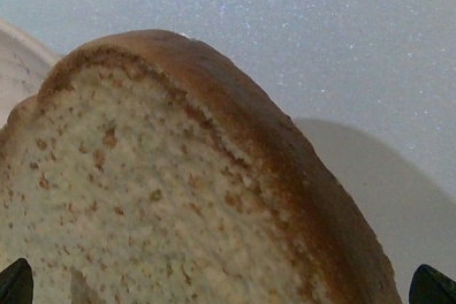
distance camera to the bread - 0.075m.
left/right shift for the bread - 0.002m to the left.
